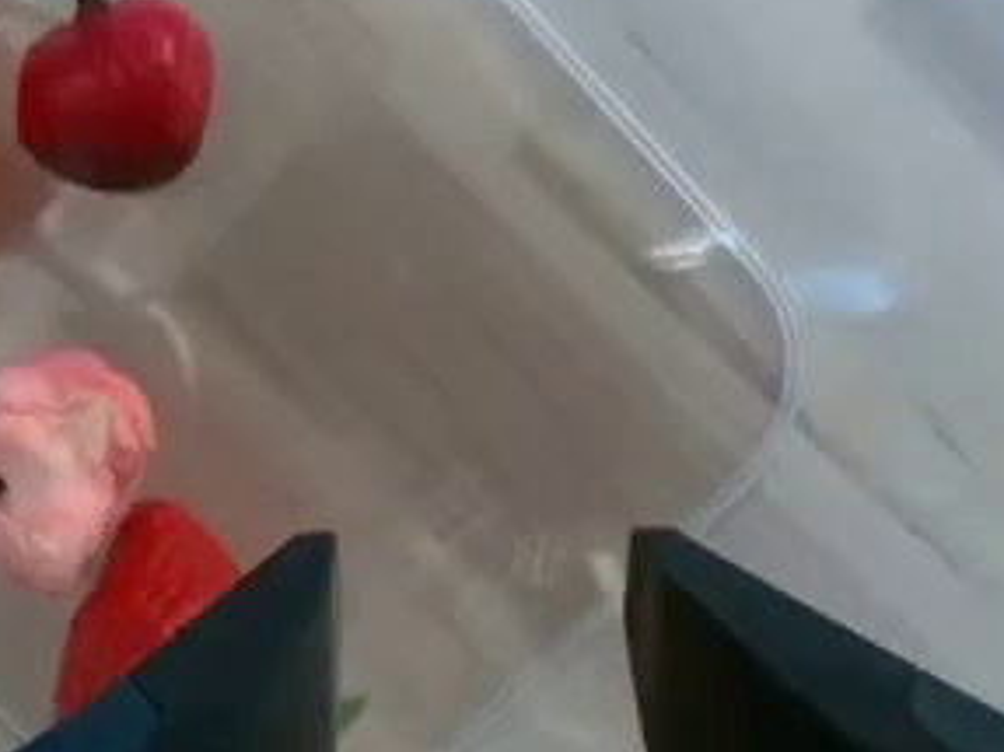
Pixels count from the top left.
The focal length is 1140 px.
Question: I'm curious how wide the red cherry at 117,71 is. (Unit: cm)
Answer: roughly 2.4 centimeters

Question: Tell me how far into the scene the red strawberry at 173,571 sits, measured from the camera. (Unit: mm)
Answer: roughly 148 millimeters

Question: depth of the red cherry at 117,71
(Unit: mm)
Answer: roughly 140 millimeters

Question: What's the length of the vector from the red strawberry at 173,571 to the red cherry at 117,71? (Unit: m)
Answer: roughly 0.064 meters

